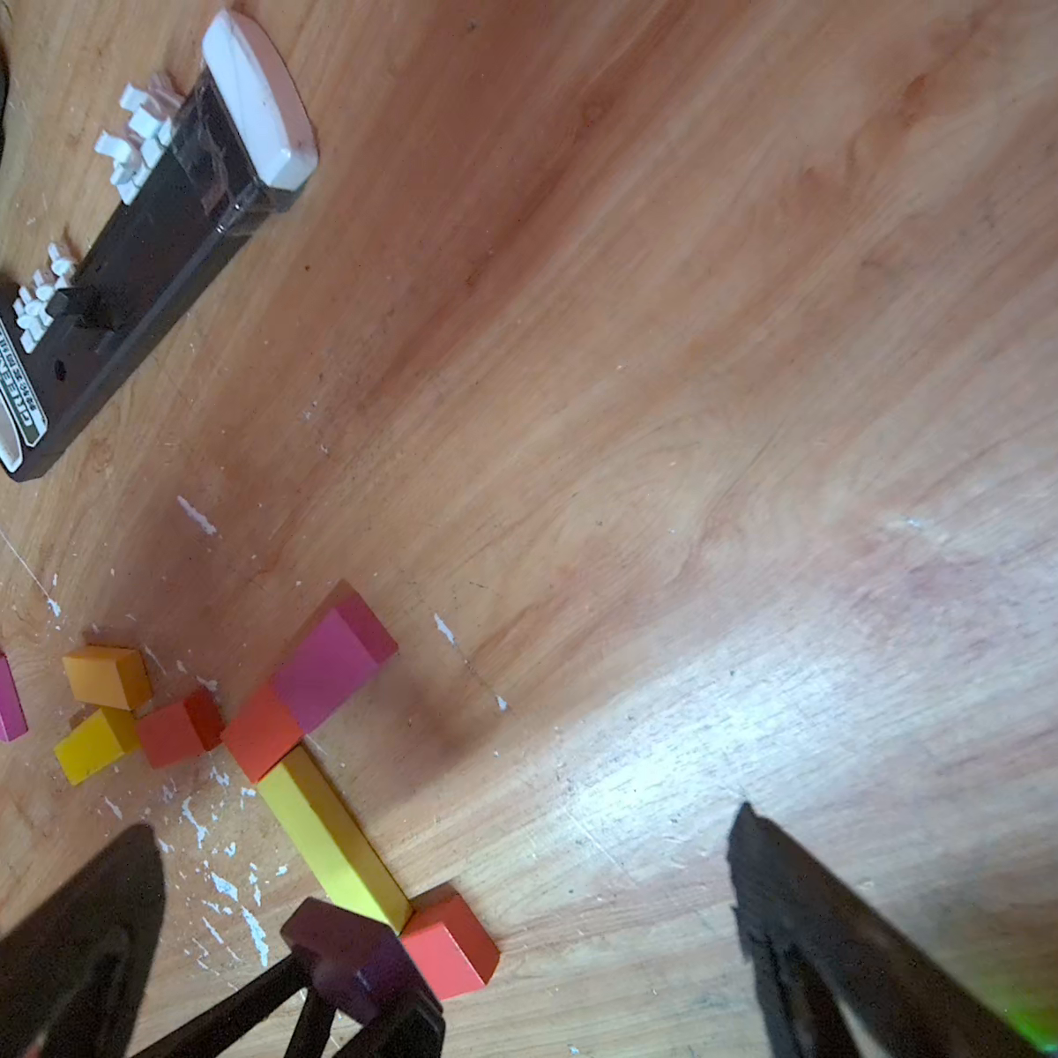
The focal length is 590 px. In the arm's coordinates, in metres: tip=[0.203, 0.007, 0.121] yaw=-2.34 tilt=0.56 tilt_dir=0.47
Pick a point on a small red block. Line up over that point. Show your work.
Small red block: pixel (177, 730)
Spot straight below the gripper: (632, 598)
Gap right in the picture ≈ -0.229 m
Gap up in the picture ≈ -0.121 m
Picture right, in the arm's axes = (cos(yaw), sin(yaw)) = (cos(-2.34), sin(-2.34)) = (-0.696, -0.718)
Picture up, in the arm's axes = (-sin(yaw), cos(yaw)) = (0.718, -0.696)
Move = gap right × picture right + gap up × picture up = -0.229 × (-0.696, -0.718) + (-0.121) × (0.718, -0.696) = (0.073, 0.249) m
Target = tip + move = (0.203, 0.007) + (0.073, 0.249) = (0.276, 0.256) m
Distance to move = √(0.073² + 0.249²) = 0.259 m
Lined up before moving (within 0.02 m)? 0.259 ≥ 0.02, so no
